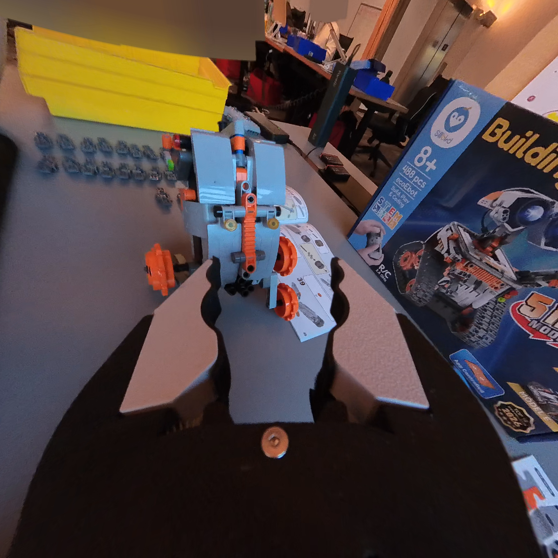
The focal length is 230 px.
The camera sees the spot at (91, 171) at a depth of 0.305 meters.
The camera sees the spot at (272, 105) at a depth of 3.249 meters.
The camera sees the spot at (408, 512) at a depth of 0.041 meters.
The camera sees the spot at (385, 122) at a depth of 2.679 meters.
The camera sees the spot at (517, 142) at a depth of 0.210 meters.
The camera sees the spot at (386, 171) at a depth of 3.148 meters.
